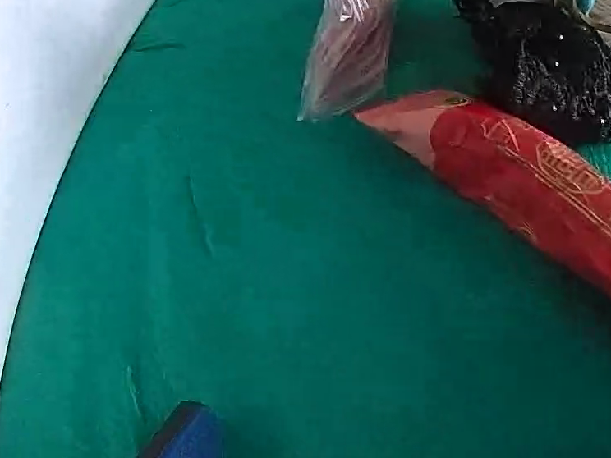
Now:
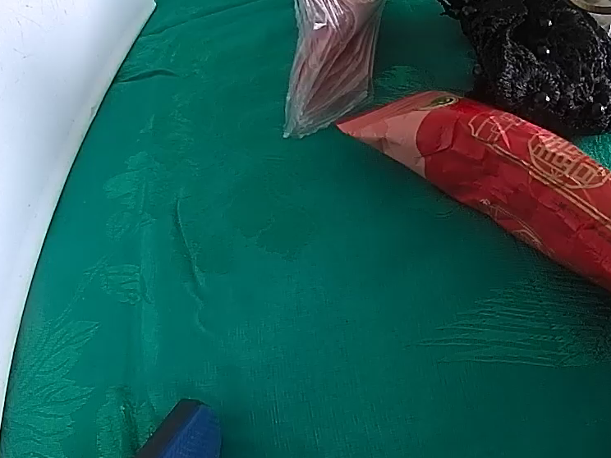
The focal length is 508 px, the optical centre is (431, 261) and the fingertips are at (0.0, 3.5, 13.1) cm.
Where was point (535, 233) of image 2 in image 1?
[536, 232]
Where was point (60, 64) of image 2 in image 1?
[75, 29]
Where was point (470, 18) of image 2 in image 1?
[486, 24]
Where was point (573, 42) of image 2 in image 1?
[580, 57]
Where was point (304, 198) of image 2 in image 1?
[315, 181]
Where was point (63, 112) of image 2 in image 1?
[75, 77]
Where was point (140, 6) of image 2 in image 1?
out of view
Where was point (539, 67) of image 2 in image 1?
[549, 78]
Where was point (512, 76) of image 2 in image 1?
[524, 84]
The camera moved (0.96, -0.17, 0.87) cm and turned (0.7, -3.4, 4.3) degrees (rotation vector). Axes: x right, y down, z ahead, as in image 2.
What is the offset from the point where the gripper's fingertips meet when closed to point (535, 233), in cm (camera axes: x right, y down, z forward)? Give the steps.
Match in image 1: (536, 232)
Lens distortion: small
Without the rotation = (536, 232) rotated by (-0.7, 3.4, -4.3) degrees = (565, 229)
Parallax in x = 565 - 535 = 30 px
Pixels from centre = 565 - 431 = 134 px
Depth = (focal length * move right - pixels from centre * move ahead) / parallax = (508 * 0.96 - 134 * 0.87) / 30 = (487.68 - 116.58) / 30 = 371.1 / 30 = 12.4 cm
Right of the camera = (x - centre x) * depth / focal length = (535 - 431) * 12.4 / 508 = 2.5 cm
Down from the camera = (y - centre y) * depth / focal length = (233 - 261) * 12.4 / 508 = -0.7 cm
Offset = (right, down, depth) - fingertips = (2.5, -0.7, 12.4) - (0.0, 3.5, 13.1) = (2.5, -4.2, -0.7) cm
Between the fingers? no
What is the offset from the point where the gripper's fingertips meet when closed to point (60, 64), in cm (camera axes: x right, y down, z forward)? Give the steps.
Match in image 1: (75, 29)
Lens distortion: too large to triangulate
Depth ≈ 14.9 cm
Right of the camera ≈ -14.7 cm
Down from the camera ≈ -7.8 cm
Offset = (right, down, depth) - fingertips = (-14.7, -7.8, 14.9) - (0.0, 3.5, 13.1) = (-14.7, -11.3, 1.8) cm
Between the fingers? no
